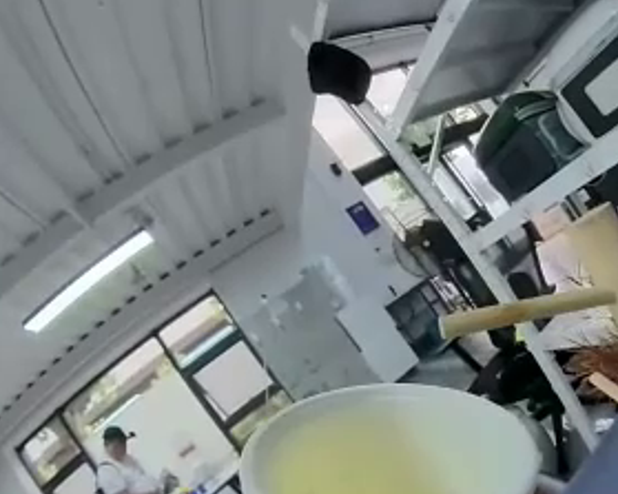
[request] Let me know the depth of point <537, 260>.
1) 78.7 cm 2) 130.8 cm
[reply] 2
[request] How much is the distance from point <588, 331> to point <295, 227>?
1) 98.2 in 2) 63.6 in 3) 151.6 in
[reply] 3
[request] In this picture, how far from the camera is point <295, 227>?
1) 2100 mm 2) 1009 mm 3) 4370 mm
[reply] 3
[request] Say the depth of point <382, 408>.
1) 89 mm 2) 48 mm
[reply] 1
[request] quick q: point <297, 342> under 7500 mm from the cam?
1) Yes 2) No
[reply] 1
